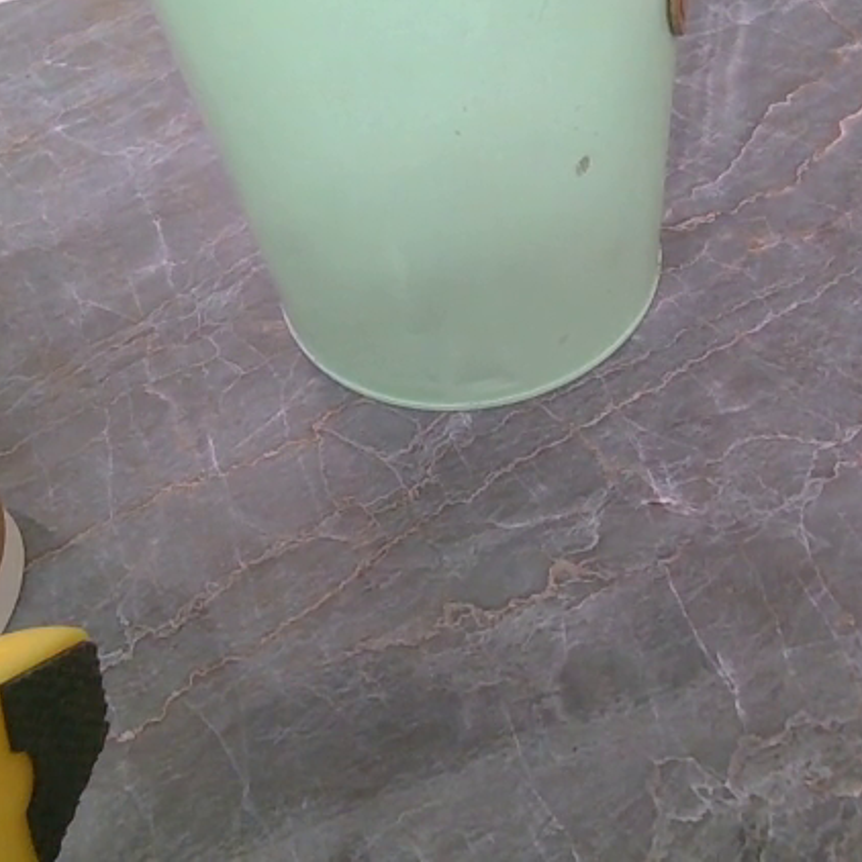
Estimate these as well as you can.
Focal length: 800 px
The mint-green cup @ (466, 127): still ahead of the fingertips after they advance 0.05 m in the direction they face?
Yes
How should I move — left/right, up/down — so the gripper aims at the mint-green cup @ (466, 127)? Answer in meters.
Left: 0.005 m, up: 0.050 m
